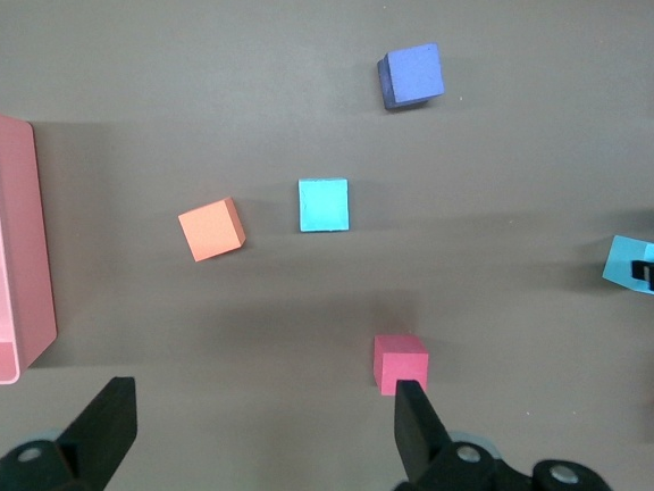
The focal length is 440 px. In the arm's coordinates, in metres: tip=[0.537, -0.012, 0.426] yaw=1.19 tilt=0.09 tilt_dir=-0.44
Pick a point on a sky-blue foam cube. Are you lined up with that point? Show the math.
Sky-blue foam cube: at (323, 196)
Going straight down, the gripper lands at: (289, 214)
Gap right in the picture ≈ 0.042 m
Gap up in the picture ≈ 0.030 m
Picture right, in the arm's axes = (cos(yaw), sin(yaw)) = (cos(1.19), sin(1.19)) = (0.372, 0.928)
Picture up, in the arm's axes = (-sin(yaw), cos(yaw)) = (-0.928, 0.372)
Move = gap right × picture right + gap up × picture up = 0.042 × (0.372, 0.928) + 0.030 × (-0.928, 0.372) = (-0.012, 0.050) m
Goal = tip + move = (0.537, -0.012) + (-0.012, 0.050) = (0.525, 0.038) m
Distance to move = √((-0.012)² + 0.050²) = 0.051 m
Lined up (within 0.02 m)? 0.051 ≥ 0.02, so no
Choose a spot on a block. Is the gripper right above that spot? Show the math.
Block: at (212, 226)
Going straight down, the gripper lands at: (289, 214)
Gap right in the picture ≈ -0.091 m
Gap up in the picture ≈ -0.004 m
Picture right, in the arm's axes = (cos(yaw), sin(yaw)) = (cos(1.19), sin(1.19)) = (0.372, 0.928)
Picture up, in the arm's axes = (-sin(yaw), cos(yaw)) = (-0.928, 0.372)
Move = gap right × picture right + gap up × picture up = -0.091 × (0.372, 0.928) + (-0.004) × (-0.928, 0.372) = (-0.030, -0.086) m
Goal = tip + move = (0.537, -0.012) + (-0.030, -0.086) = (0.507, -0.098) m
Distance to move = √((-0.030)² + (-0.086)²) = 0.091 m
Lined up (within 0.02 m)? 0.091 ≥ 0.02, so no
